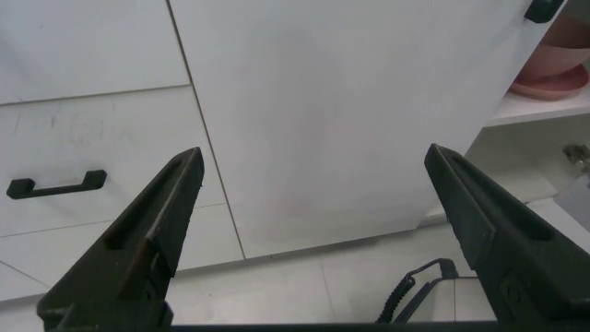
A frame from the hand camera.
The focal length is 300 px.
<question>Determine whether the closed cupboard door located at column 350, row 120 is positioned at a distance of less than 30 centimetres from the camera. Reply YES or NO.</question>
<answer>NO.</answer>
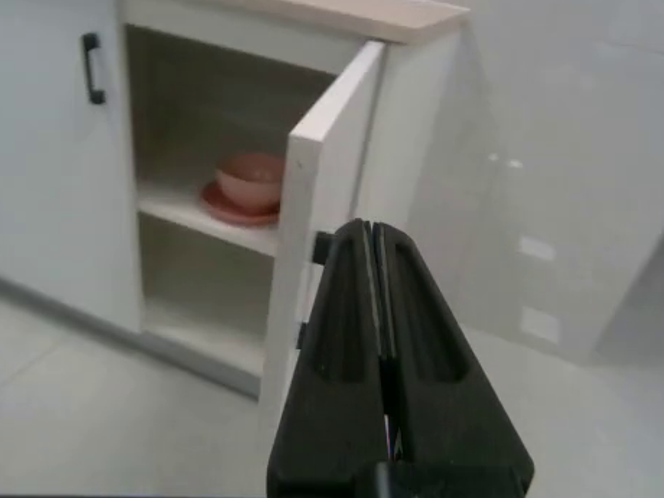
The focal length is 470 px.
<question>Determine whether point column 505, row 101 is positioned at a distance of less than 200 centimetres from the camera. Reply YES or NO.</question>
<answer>YES.</answer>
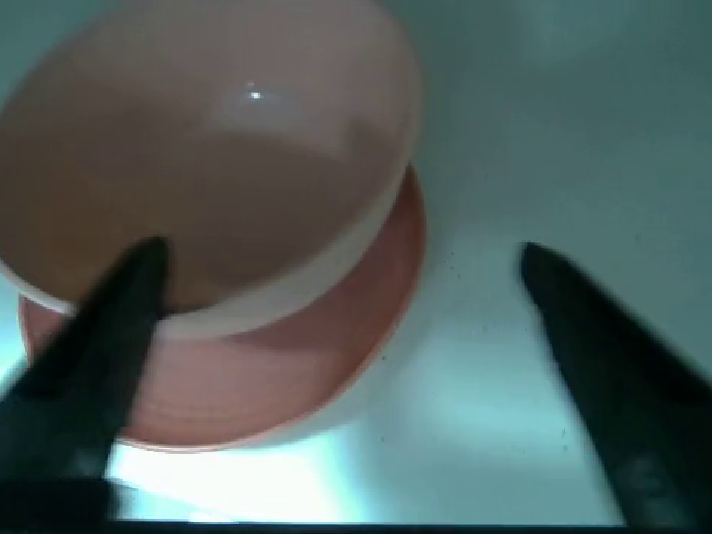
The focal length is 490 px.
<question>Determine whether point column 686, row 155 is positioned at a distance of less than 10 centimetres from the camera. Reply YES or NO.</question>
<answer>NO.</answer>
